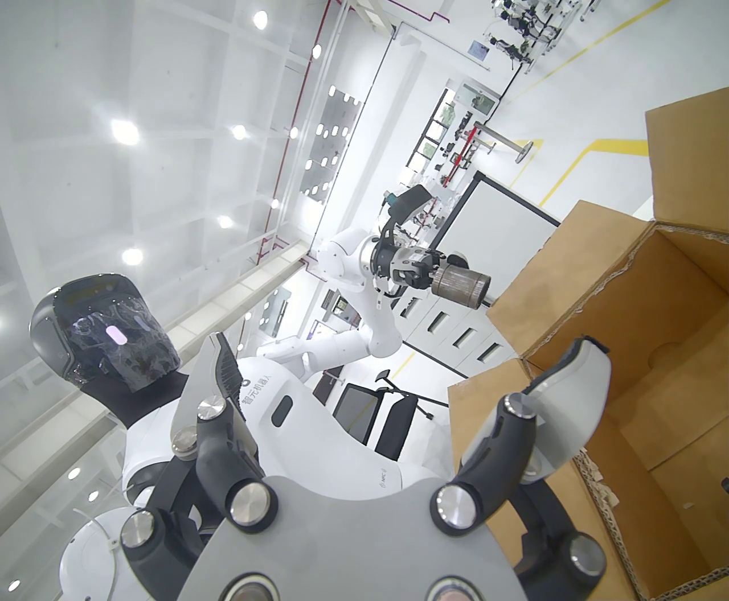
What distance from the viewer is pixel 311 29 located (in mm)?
4253

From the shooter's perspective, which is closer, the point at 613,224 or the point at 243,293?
the point at 613,224

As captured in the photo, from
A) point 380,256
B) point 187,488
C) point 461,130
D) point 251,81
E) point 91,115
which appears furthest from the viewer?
point 461,130

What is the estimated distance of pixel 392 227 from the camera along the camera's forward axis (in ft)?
1.566

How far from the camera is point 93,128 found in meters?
2.606

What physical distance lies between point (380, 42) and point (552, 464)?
6.356 metres

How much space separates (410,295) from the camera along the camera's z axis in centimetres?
105.7

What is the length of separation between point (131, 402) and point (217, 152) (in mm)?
4586

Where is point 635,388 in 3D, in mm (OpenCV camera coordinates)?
(382, 115, 373)

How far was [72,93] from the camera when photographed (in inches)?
90.89

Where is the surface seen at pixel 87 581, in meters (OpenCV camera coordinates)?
(-0.268, 0.271, 0.248)

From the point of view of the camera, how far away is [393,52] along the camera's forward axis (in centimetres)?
452.2

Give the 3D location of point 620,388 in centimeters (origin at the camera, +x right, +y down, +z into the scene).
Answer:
(36.6, 11.6, 38.0)

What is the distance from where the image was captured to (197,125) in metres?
3.523

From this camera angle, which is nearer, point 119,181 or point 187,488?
point 187,488

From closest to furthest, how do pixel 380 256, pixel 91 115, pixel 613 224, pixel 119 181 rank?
pixel 613 224
pixel 380 256
pixel 91 115
pixel 119 181

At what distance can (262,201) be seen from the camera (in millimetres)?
5242

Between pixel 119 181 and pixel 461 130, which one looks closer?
pixel 119 181

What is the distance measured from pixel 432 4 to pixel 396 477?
20.954 feet

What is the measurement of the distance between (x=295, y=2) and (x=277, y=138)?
1923 mm

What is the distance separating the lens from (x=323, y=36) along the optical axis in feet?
14.738

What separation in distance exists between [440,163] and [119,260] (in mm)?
5204

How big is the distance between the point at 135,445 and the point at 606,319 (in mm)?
657
